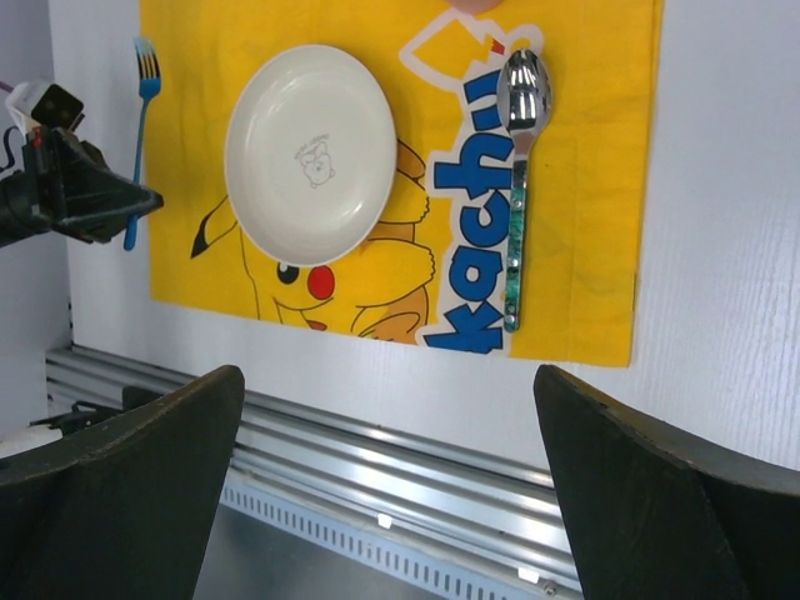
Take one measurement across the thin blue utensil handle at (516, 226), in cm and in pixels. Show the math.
Real size ≈ 13.6 cm
Edges: (511, 332), (520, 159)
Apparent size = sqrt((520 - 511)^2 + (332 - 159)^2) = 173 px
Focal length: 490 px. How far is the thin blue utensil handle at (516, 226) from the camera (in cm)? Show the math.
Distance from the camera = focal length * real size / apparent size = 490 * 13.6 / 173 = 38.5 cm
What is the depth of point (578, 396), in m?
0.116
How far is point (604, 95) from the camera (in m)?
0.348
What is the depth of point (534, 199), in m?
0.381
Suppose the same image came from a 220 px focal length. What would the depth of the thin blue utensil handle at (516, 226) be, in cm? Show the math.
Distance from the camera = focal length * real size / apparent size = 220 * 13.6 / 173 = 17.3 cm
